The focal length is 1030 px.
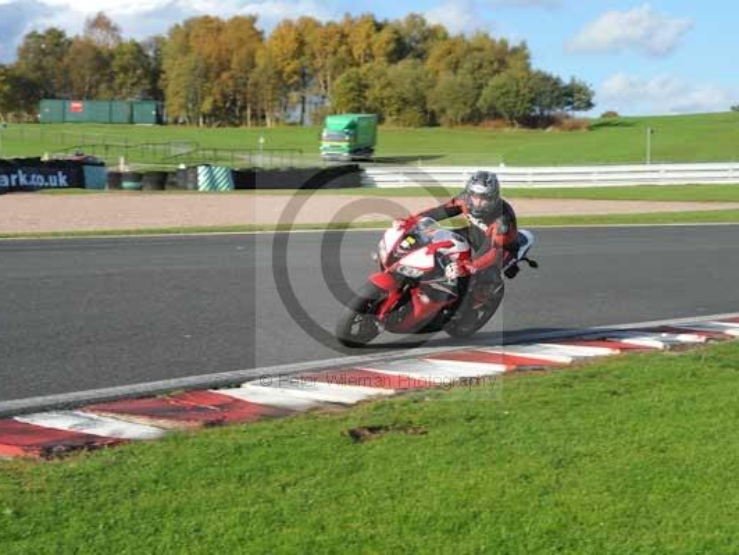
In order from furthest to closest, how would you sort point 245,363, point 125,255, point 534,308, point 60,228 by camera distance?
point 60,228
point 125,255
point 534,308
point 245,363

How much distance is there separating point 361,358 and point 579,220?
17665mm

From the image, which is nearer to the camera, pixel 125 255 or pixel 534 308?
pixel 534 308

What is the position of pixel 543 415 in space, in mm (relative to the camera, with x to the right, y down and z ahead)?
(973, 767, 5737)

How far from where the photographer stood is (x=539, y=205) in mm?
31780

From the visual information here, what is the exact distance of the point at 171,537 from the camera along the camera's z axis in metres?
3.86

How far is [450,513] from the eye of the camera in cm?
415

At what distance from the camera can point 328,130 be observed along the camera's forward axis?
64.3 meters

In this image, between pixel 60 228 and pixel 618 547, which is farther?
pixel 60 228

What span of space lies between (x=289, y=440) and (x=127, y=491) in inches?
41.1

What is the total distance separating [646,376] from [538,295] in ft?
16.0

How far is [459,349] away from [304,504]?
4.08 metres

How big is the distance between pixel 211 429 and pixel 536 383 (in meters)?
2.27

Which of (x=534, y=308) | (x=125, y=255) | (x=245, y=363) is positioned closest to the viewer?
(x=245, y=363)

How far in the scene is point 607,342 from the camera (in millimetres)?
8591

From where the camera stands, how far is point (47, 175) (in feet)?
111

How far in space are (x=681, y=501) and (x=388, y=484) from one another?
1.25m

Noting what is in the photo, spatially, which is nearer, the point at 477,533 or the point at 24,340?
the point at 477,533

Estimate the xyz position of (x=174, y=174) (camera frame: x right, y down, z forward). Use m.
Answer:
(-7.26, -3.83, 38.41)

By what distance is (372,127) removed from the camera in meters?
67.0

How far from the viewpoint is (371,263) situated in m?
14.8

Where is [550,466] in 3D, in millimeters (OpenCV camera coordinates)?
(840, 875, 4766)

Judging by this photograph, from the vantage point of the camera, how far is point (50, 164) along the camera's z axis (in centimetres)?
3416
